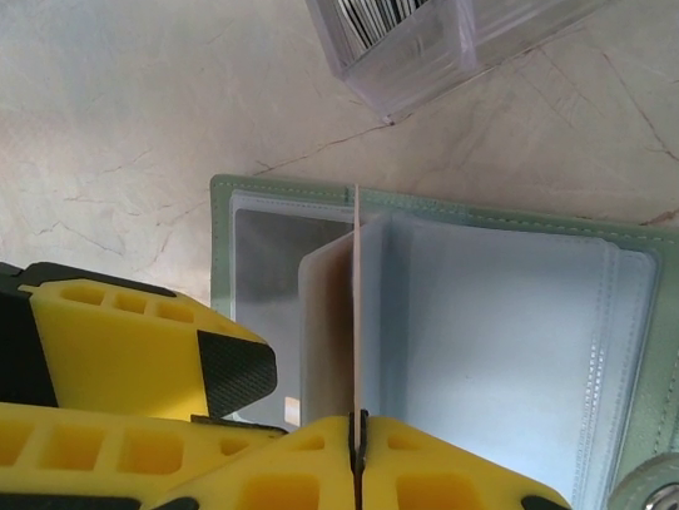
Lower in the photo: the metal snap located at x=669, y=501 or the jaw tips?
the metal snap located at x=669, y=501

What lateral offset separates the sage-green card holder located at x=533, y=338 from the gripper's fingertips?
right: 5.0 centimeters

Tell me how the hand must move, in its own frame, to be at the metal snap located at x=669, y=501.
right: 7.2 centimeters, down: 2.8 centimeters, forward: 0.9 centimeters

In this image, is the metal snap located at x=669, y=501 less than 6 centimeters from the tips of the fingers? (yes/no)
no

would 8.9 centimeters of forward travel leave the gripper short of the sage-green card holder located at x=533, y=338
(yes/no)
no

